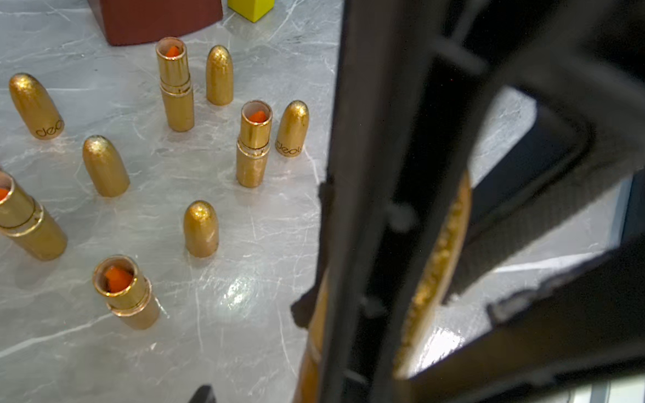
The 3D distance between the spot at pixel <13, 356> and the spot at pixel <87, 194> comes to 3.3 in.
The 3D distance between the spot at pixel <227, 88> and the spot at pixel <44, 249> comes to 5.6 in.
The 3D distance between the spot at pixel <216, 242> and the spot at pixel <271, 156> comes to 2.8 in.
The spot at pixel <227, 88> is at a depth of 9.8 in.
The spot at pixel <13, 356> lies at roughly 6.5 in from the camera.
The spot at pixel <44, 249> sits 7.0 in from the camera.
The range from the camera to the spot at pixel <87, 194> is 8.2 in.
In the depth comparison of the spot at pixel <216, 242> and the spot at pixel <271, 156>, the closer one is the spot at pixel <216, 242>.
